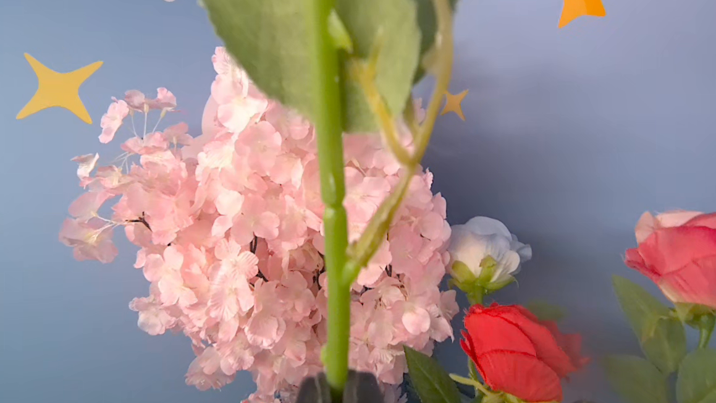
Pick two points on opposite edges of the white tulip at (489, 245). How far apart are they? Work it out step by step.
Real size ≈ 5.4 cm
Edges: (472, 273), (502, 224)
Size in the image = √((502 − 472)² + (273 − 224)²) = 57 px
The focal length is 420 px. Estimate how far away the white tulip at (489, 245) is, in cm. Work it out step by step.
Distance from the camera = focal length × real size / size in the image = 420 × 5.4 / 57 = 39.8 cm
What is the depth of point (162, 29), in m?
0.55
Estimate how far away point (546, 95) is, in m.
0.48
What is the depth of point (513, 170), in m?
0.54
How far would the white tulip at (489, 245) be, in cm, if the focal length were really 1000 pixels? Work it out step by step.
Distance from the camera = focal length × real size / size in the image = 1000 × 5.4 / 57 = 94.7 cm
